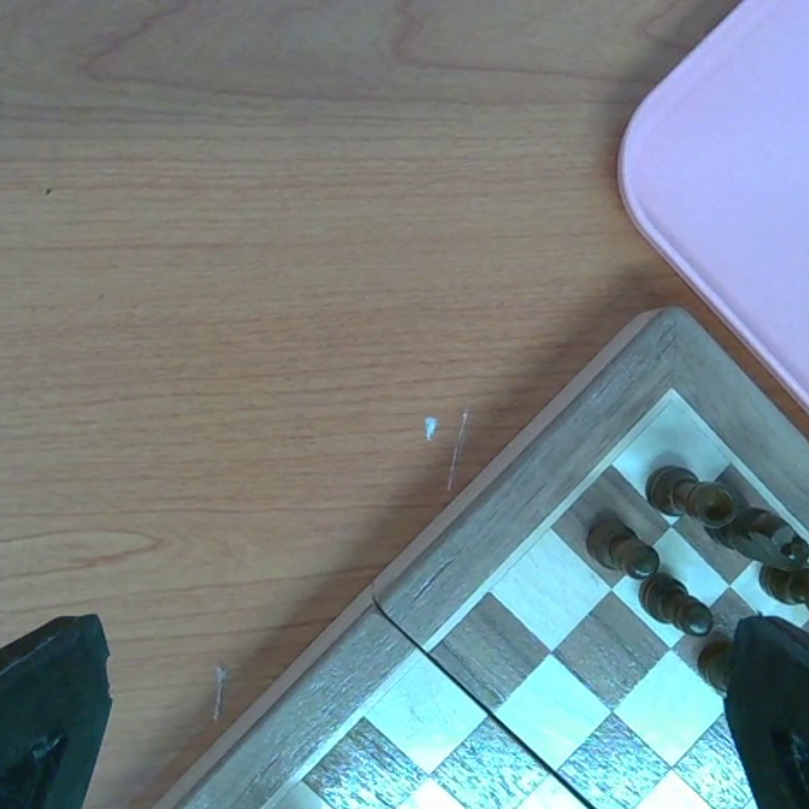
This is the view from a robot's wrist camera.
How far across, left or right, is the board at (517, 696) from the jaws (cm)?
3.4 to the right
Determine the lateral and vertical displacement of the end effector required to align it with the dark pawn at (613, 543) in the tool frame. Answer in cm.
6.3 to the right, then 5.6 down
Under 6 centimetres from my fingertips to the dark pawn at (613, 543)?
No
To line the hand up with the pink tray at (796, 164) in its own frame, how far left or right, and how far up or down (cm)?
14.1 to the right, then 5.2 up
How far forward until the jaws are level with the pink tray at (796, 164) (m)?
0.195
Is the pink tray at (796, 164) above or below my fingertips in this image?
Above
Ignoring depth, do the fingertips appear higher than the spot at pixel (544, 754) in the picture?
Yes
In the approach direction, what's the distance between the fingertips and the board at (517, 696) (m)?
0.094
